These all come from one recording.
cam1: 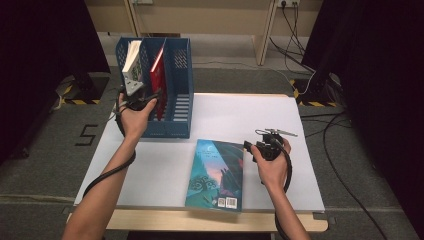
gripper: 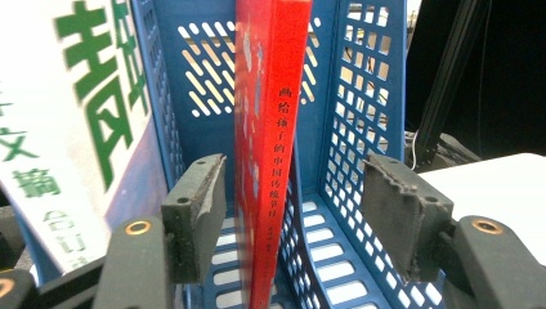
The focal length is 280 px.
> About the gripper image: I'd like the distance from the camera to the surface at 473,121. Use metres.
about 1.308 meters
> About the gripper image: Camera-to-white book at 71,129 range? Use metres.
about 0.076 meters
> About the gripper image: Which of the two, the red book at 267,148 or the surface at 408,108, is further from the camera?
the surface at 408,108
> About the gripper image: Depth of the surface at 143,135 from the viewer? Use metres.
about 0.138 meters
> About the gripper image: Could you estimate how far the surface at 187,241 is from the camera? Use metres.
about 0.070 meters
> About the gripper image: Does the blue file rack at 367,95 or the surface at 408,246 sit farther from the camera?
the blue file rack at 367,95
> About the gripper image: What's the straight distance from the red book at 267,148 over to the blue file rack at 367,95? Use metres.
about 0.158 meters
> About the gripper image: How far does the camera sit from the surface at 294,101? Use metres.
about 0.100 meters
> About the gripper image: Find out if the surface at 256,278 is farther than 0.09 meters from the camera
yep
